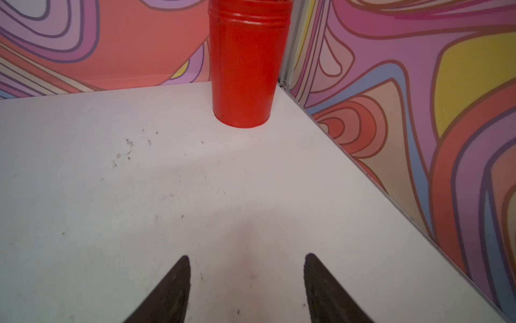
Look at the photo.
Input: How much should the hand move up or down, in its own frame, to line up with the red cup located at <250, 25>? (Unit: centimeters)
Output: Up by 12.8cm.
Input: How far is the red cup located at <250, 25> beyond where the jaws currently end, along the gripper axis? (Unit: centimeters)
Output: 20.2cm.
